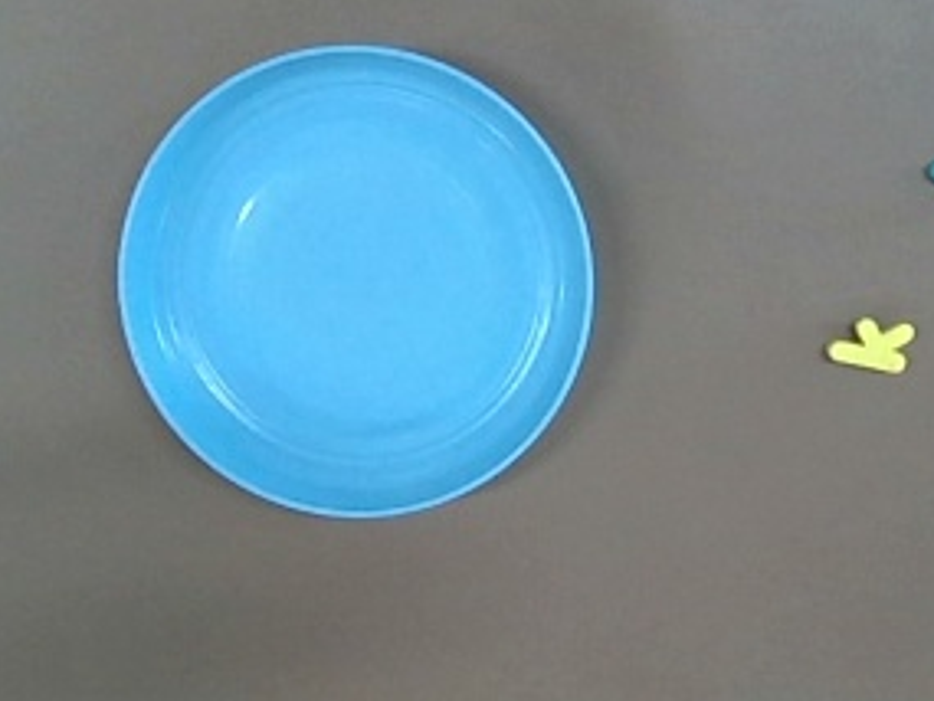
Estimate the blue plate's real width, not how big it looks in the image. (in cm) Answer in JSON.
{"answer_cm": 19.8}
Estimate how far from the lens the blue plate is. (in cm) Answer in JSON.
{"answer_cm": 54.8}
